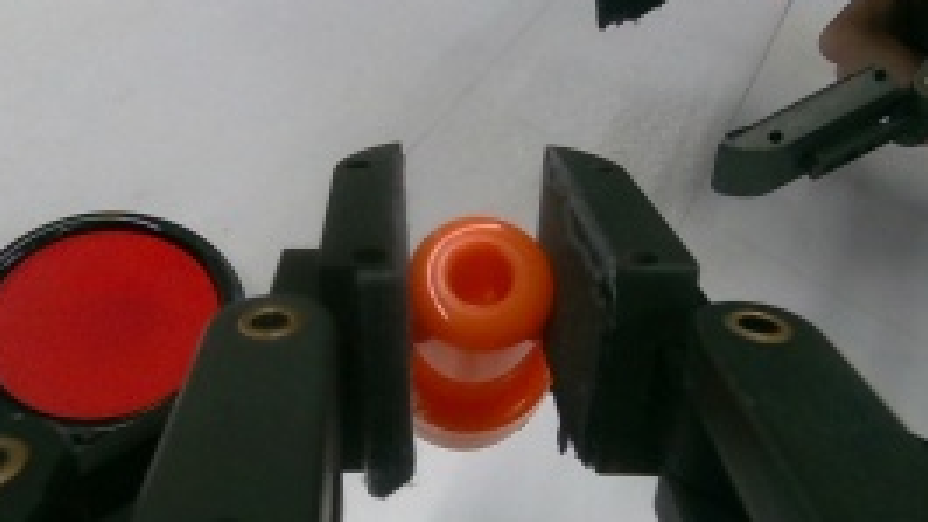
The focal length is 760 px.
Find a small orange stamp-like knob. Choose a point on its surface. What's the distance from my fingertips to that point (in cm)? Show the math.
Where the fingertips would meet: pixel (454, 251), depth ~ 10.8 cm
Small orange stamp-like knob: pixel (478, 264), depth ~ 10.5 cm
Ahead = object depth - fingertip depth = 10.5 - 10.8 = -0.3 cm
Right of the fingertips ~ 0.3 cm
Down from the fingertips ~ 0.2 cm
Distance = sqrt(ahead**2 + right**2 + down**2) = sqrt((-0.3)**2 + 0.3**2 + 0.2**2) = 0.5 cm
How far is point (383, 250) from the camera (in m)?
0.08
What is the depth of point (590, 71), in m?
0.31
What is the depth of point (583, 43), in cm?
31.9
